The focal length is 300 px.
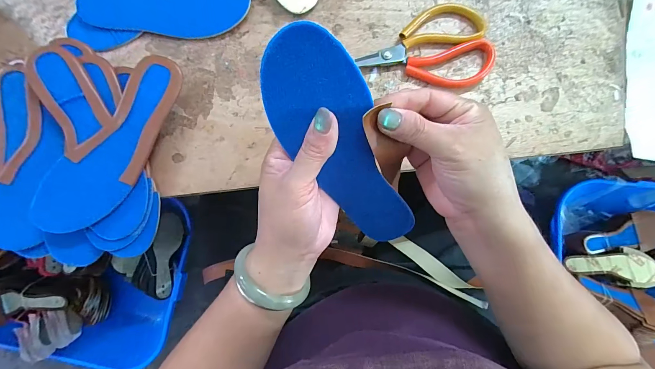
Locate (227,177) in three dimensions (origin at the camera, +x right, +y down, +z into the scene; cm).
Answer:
(-11.7, -0.8, 35.1)

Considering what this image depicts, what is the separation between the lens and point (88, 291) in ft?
3.073

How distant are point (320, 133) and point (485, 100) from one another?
24.7 centimetres

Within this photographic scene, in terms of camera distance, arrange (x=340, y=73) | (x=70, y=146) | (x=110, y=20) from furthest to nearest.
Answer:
(x=110, y=20), (x=70, y=146), (x=340, y=73)

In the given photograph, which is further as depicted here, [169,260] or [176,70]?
[169,260]

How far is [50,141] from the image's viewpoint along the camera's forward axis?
0.330 metres

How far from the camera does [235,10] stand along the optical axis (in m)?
0.372

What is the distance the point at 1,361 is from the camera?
43.34 inches

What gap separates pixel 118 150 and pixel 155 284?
0.666m

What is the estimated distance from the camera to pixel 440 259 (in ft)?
1.378

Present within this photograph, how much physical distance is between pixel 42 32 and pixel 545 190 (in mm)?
1305

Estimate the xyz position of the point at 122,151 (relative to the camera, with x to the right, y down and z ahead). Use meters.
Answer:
(-0.224, -0.036, 0.328)

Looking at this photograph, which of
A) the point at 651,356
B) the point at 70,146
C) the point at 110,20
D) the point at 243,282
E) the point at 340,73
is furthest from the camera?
the point at 651,356

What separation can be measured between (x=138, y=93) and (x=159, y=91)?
0.022 m

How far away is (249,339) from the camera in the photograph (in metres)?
0.283

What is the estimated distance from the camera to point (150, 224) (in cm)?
34.2

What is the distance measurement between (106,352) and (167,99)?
1013 millimetres

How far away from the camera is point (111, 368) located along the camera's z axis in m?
0.945

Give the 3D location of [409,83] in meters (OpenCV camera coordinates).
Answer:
(0.100, -0.122, 0.355)

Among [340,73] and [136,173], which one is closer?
[340,73]

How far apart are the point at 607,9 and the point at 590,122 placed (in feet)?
0.489

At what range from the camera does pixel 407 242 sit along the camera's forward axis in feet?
1.514
